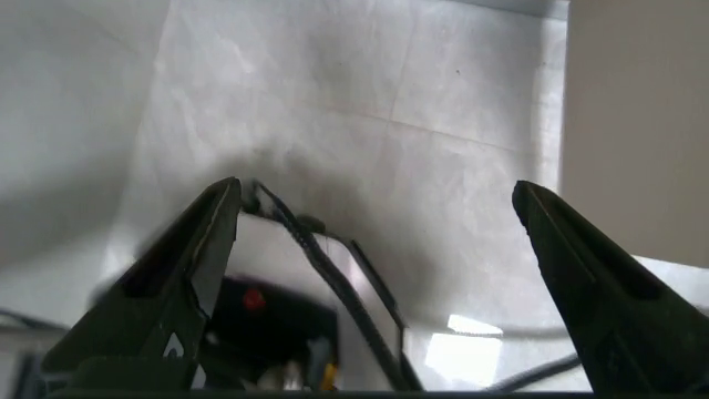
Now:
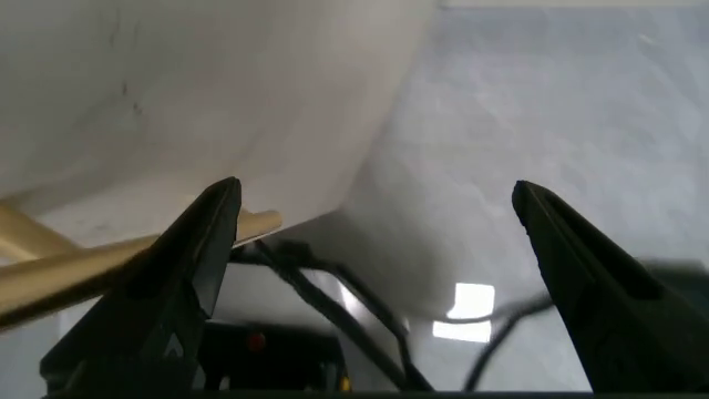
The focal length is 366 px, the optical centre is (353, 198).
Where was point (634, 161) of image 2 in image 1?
out of view
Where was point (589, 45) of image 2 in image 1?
out of view
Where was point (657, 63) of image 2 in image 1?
out of view
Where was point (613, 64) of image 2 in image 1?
out of view
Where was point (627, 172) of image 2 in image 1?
out of view
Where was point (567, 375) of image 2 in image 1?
out of view
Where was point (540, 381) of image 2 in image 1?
out of view
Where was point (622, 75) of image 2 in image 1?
out of view
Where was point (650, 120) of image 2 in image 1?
out of view
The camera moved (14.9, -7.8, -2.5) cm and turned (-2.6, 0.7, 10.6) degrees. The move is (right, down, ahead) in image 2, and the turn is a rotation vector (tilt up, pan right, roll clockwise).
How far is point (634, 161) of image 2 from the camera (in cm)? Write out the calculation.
In image 1: out of view, so can't triangulate
Estimated depth ~ 67.9 cm
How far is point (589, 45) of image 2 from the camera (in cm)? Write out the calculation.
In image 1: out of view, so can't triangulate
Estimated depth ~ 69.3 cm
